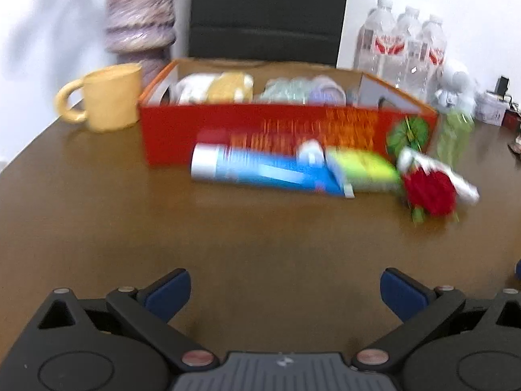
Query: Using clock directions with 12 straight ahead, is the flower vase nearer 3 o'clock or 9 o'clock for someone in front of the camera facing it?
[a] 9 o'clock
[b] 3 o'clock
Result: [b] 3 o'clock
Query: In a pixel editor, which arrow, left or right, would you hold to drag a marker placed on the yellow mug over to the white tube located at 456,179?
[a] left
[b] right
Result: [b] right
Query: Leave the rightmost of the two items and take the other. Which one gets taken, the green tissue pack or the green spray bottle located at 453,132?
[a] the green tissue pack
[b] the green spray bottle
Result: [a] the green tissue pack
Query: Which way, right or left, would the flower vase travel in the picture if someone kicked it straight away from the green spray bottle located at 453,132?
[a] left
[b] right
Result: [a] left
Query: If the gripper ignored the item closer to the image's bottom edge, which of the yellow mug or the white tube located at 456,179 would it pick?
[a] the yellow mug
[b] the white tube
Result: [a] the yellow mug
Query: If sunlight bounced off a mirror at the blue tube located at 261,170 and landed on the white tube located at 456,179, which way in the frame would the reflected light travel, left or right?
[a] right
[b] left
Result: [a] right
